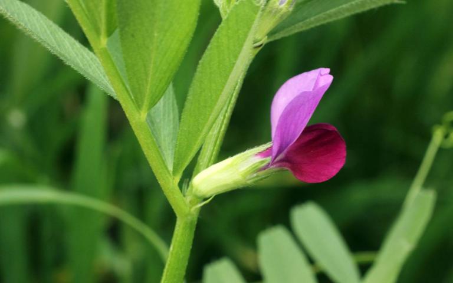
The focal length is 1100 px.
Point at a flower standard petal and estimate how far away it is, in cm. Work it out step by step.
Location: (296, 107)
Endpoints: (272, 159), (320, 68)
Size in the image = sqrt((320 - 272)**2 + (159 - 68)**2) = 103 px
True size ~ 1.4 cm
Distance = focal length * true size / size in the image = 1100 * 1.4 / 103 = 15.0 cm
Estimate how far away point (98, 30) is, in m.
0.139
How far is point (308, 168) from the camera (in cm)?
14.9
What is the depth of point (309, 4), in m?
0.165
